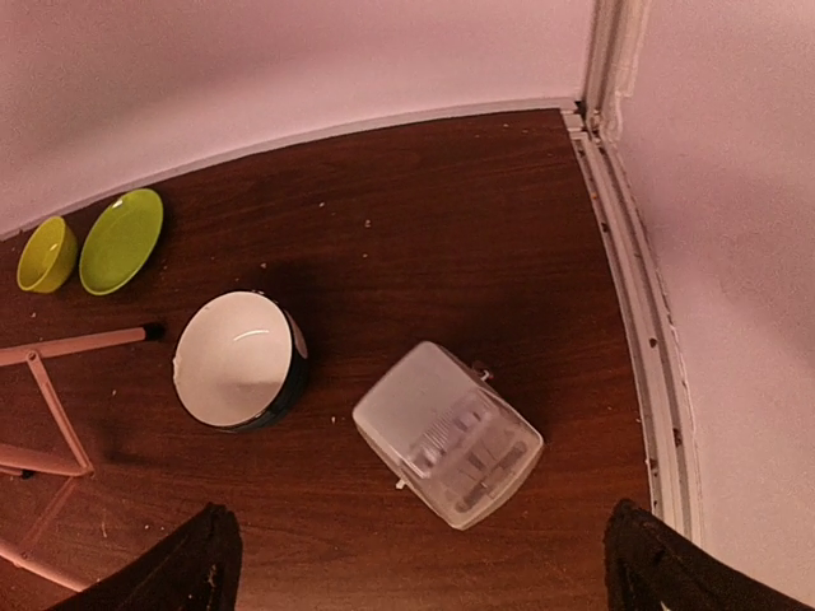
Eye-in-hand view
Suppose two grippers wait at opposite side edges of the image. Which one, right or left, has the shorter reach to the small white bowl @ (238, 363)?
left
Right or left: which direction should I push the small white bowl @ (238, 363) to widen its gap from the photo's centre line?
left
